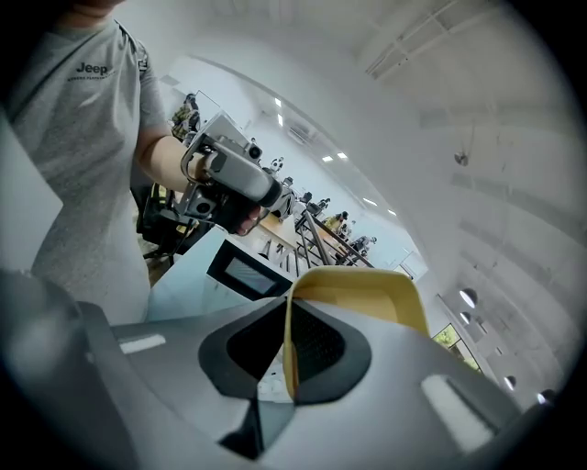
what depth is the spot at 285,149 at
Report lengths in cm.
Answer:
From the lens, the spot at 285,149 is about 506.1cm away.
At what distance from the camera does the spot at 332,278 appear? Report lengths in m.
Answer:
The estimated depth of the spot at 332,278 from the camera is 0.131m.
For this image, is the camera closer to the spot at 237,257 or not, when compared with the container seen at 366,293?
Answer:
no
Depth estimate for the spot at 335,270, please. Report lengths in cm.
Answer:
Seen from the camera, the spot at 335,270 lies at a depth of 12.7cm.
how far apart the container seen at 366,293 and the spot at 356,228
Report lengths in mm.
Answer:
The distance of the container seen at 366,293 from the spot at 356,228 is about 5850mm.
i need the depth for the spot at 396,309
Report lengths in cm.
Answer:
The distance between the lens and the spot at 396,309 is 13.2cm.
